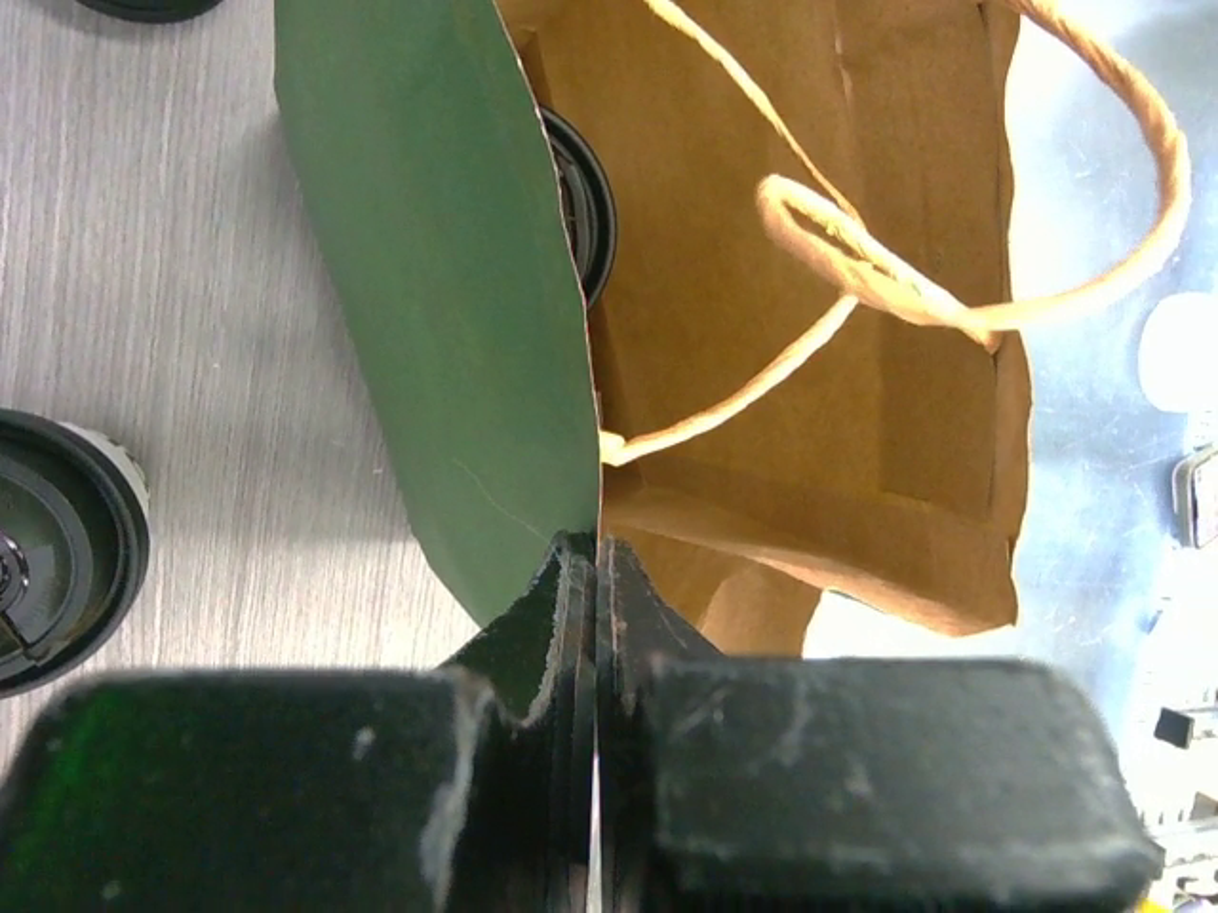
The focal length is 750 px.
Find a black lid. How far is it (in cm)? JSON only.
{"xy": [73, 524], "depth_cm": 21.3}
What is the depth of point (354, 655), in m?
0.370
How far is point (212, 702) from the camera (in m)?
0.034
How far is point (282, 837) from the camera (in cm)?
3.0
